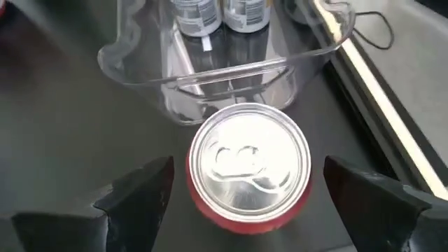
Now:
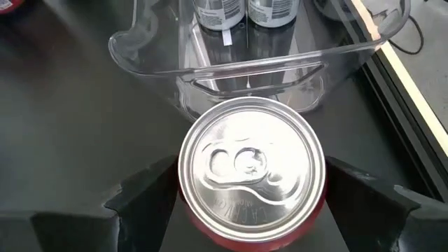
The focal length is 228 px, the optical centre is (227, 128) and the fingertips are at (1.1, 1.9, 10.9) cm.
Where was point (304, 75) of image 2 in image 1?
[280, 76]
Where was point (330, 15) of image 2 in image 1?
[300, 20]
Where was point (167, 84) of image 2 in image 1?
[153, 91]
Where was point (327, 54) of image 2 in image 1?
[298, 58]
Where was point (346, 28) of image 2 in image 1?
[313, 32]
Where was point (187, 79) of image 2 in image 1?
[171, 86]
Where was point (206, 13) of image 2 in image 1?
[185, 22]
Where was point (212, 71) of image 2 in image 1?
[195, 77]
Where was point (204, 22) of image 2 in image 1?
[184, 30]
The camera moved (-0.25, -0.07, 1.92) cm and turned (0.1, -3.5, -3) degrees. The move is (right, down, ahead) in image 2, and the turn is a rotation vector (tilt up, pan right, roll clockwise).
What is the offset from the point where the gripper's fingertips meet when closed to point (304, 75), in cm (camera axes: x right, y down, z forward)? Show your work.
Match in image 1: (280, 76)
Lens distortion: small
Corrected for the turn = (280, 76) rotated by (-0.1, 3.5, 3) degrees = (298, 79)
Disparity in x = 298 - 304 = -6 px, too small to triangulate
Depth ~ 14.5 cm
Right of the camera = (x - centre x) * depth / focal length = (304 - 227) * 14.5 / 228 = 4.9 cm
Down from the camera = (y - centre y) * depth / focal length = (75 - 128) * 14.5 / 228 = -3.4 cm
From the fingertips = (right, down, depth) - fingertips = (4.9, -3.4, 14.5) - (1.1, 1.9, 10.9) = (3.8, -5.3, 3.6) cm
Would closing now pinch that exact spot? no
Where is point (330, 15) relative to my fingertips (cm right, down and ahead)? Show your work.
Match in image 1: (300, 20)
Lens distortion: small
Corrected for the turn = (300, 20) rotated by (-0.1, 3.5, 3) degrees = (321, 22)
Disparity in x = 321 - 330 = -9 px, too small to triangulate
Depth ~ 24.9 cm
Right of the camera ~ 11.3 cm
Down from the camera ~ -12.5 cm
From the fingertips = (right, down, depth) - fingertips = (11.3, -12.5, 24.9) - (1.1, 1.9, 10.9) = (10.2, -14.4, 14.0) cm
Would closing now pinch that exact spot? no
